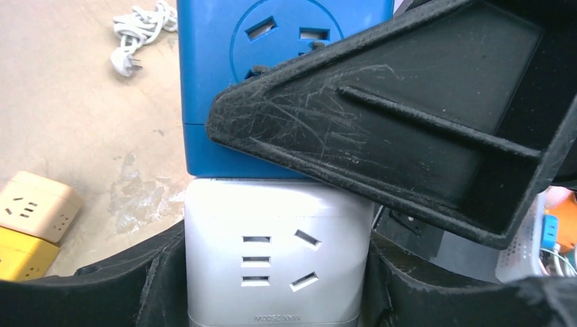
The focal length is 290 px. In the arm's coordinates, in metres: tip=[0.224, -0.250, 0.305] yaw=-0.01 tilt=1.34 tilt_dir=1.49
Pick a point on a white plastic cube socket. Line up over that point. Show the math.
White plastic cube socket: pixel (277, 231)
Spot straight below the gripper: (277, 214)
Gap right in the image ≈ -0.015 m
Gap up in the image ≈ -0.025 m
Image right, in the arm's axes = (cos(yaw), sin(yaw)) = (cos(-0.01), sin(-0.01)) = (1.000, -0.010)
Image up, in the arm's axes = (-sin(yaw), cos(yaw)) = (0.010, 1.000)
Move = gap right × image right + gap up × image up = -0.015 × (1.000, -0.010) + (-0.025) × (0.010, 1.000) = (-0.015, -0.025) m
Goal = tip + move = (0.224, -0.250) + (-0.015, -0.025) = (0.209, -0.275) m
Distance to move = √((-0.015)² + (-0.025)²) = 0.029 m
Lined up to begin with (within 0.02 m)? 0.029 ≥ 0.02, so no
